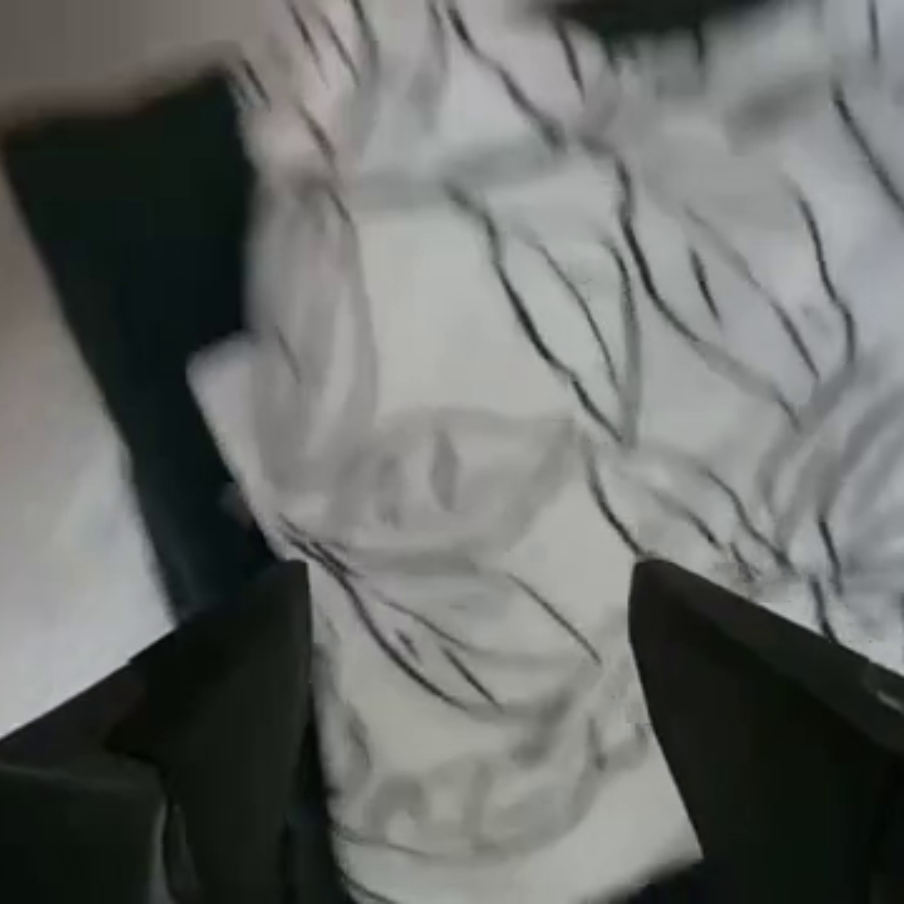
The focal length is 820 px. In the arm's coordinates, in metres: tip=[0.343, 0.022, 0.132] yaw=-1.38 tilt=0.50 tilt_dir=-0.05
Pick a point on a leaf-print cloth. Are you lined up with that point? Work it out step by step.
Leaf-print cloth: at (724, 305)
Spot straight below the gripper: (375, 588)
Gap right in the picture: about 0.106 m
Gap up in the picture: about 0.085 m
Picture right, in the arm's axes = (cos(yaw), sin(yaw)) = (cos(-1.38), sin(-1.38)) = (0.190, -0.982)
Picture up, in the arm's axes = (-sin(yaw), cos(yaw)) = (0.982, 0.190)
Move = gap right * picture right + gap up * picture up = 0.106 * (0.190, -0.982) + 0.085 * (0.982, 0.190) = (0.104, -0.088) m
Goal = tip + move = (0.343, 0.022) + (0.104, -0.088) = (0.447, -0.066) m
Length of the move = sqrt(0.104^2 + (-0.088)^2) = 0.136 m
Lined up (within 0.02 m)? 0.136 >= 0.02, so no
